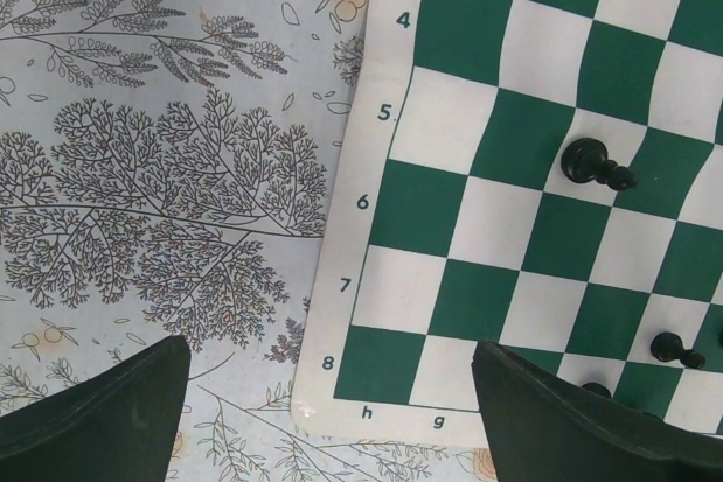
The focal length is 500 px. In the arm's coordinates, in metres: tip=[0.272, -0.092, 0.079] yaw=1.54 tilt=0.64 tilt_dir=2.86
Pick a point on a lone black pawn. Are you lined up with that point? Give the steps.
Lone black pawn: at (596, 165)
Where the gripper would land if it went straight down: (304, 286)
Error right in the image ≈ 0.121 m
Error up in the image ≈ 0.053 m
Image right, in the arm's axes = (cos(yaw), sin(yaw)) = (cos(1.54), sin(1.54)) = (0.031, 1.000)
Image up, in the arm's axes = (-sin(yaw), cos(yaw)) = (-1.000, 0.031)
Move = error right × image right + error up × image up = 0.121 × (0.031, 1.000) + 0.053 × (-1.000, 0.031) = (-0.049, 0.123) m
New position = tip + move = (0.272, -0.092) + (-0.049, 0.123) = (0.223, 0.031) m
Distance to move = √((-0.049)² + 0.123²) = 0.132 m
Lined up (within 0.02 m)? 0.132 ≥ 0.02, so no
